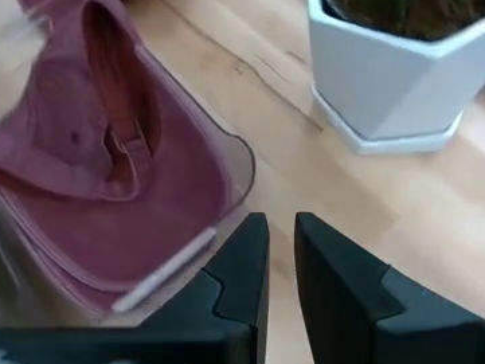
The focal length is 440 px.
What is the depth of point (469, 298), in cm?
30.0
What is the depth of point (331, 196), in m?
0.35
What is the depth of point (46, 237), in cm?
30.8
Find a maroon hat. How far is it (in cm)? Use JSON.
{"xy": [97, 161], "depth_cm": 34.8}
